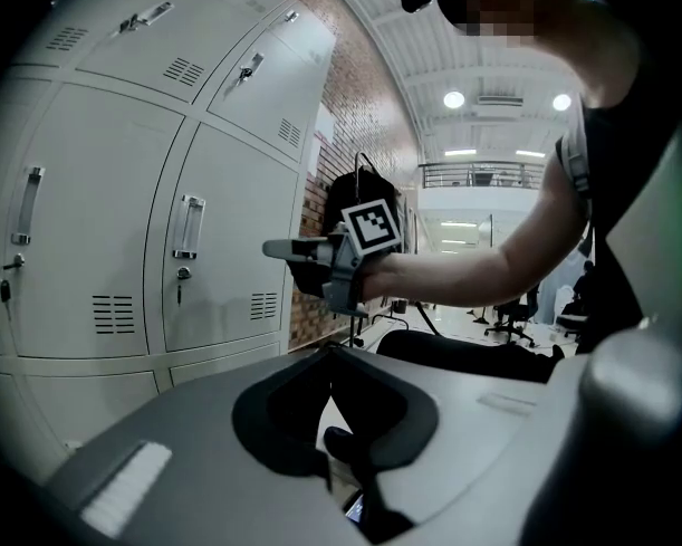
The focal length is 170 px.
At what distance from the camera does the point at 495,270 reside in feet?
0.608

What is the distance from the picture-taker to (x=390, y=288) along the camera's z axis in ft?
0.747

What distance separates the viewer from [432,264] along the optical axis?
0.216 metres

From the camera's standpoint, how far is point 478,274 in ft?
0.642
